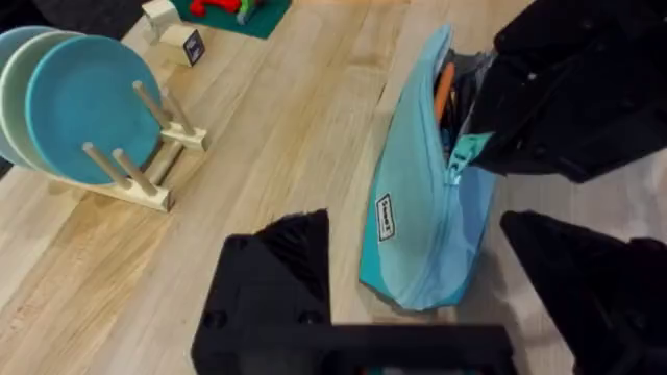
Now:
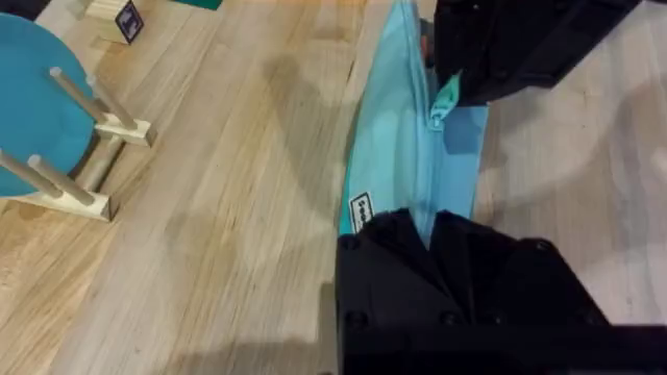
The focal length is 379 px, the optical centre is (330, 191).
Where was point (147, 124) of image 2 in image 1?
[204, 132]
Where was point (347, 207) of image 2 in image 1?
[374, 207]
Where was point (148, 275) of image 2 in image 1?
[196, 258]
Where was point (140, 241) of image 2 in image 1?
[191, 229]
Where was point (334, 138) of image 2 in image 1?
[363, 150]
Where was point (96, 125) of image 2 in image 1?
[162, 131]
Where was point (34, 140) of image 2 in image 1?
[115, 139]
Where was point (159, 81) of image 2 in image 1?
[215, 98]
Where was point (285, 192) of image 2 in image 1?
[318, 194]
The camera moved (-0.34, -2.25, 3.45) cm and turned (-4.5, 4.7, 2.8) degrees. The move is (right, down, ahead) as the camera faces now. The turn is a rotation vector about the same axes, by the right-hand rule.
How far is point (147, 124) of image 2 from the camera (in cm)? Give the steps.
Match in image 1: (204, 132)
Lens distortion: small
Corrected for the turn = (204, 132) rotated by (4.5, -4.7, -2.8) degrees = (163, 106)
Disparity in y = 106 - 124 = -18 px
Pixels from centre = 106 - 191 = -85 px
Depth = (focal length * move down - pixels from centre * move ahead) / disparity = (379 * (-2.25) - (-85) * 3.45) / (-18) = (-852.75 - (-293.25)) / (-18) = -559.5 / (-18) = 31.1 cm
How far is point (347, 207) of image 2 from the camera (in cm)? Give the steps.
Match in image 1: (374, 207)
Lens distortion: small
Corrected for the turn = (374, 207) rotated by (4.5, -4.7, -2.8) degrees = (343, 176)
Disparity in y = 176 - 207 = -31 px
Pixels from centre = 176 - 191 = -15 px
Depth = (focal length * move down - pixels from centre * move ahead) / disparity = (379 * (-2.25) - (-15) * 3.45) / (-31) = (-852.75 - (-51.75)) / (-31) = -801 / (-31) = 25.8 cm
